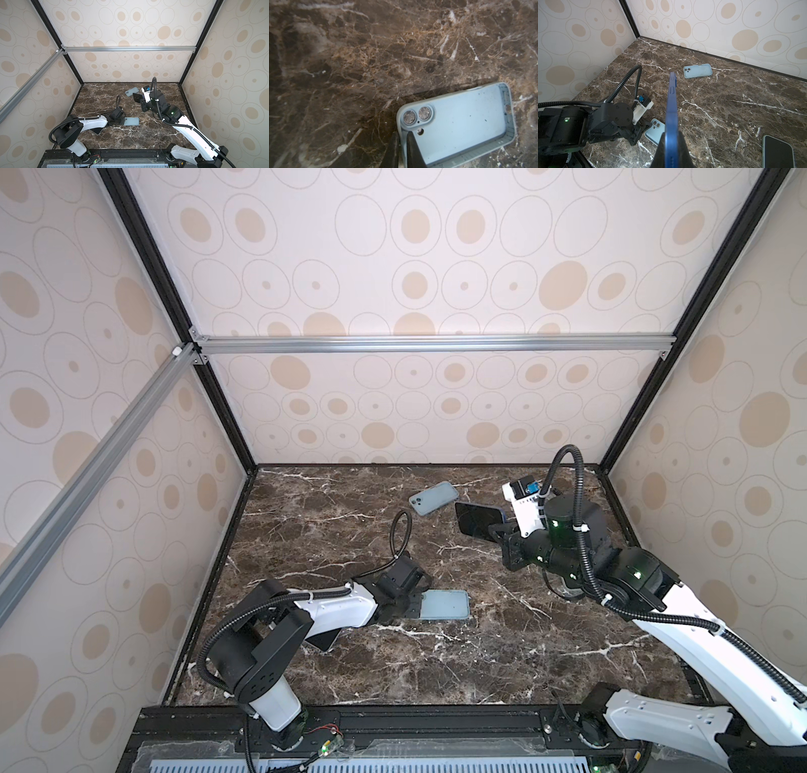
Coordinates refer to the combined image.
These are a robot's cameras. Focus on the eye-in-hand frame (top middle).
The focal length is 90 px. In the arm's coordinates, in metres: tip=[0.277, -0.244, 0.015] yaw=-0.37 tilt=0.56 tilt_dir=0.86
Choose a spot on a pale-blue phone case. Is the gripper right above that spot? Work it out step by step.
Pale-blue phone case: at (458, 123)
Going straight down, the gripper lands at: (400, 135)
Offset right in the picture: about 0.072 m
Offset up in the picture: about 0.007 m
Picture right, in the arm's axes = (cos(yaw), sin(yaw)) = (cos(-0.37), sin(-0.37)) = (0.932, -0.362)
Picture up, in the arm's axes = (-sin(yaw), cos(yaw)) = (0.362, 0.932)
Move = offset right * picture right + offset up * picture up = 0.072 * (0.932, -0.362) + 0.007 * (0.362, 0.932) = (0.070, -0.020) m
Target = tip + move = (0.277, -0.244) + (0.070, -0.020) = (0.347, -0.264) m
Distance to move = sqrt(0.070^2 + (-0.020)^2) = 0.073 m
Lined up (within 0.02 m)? 0.073 >= 0.02, so no
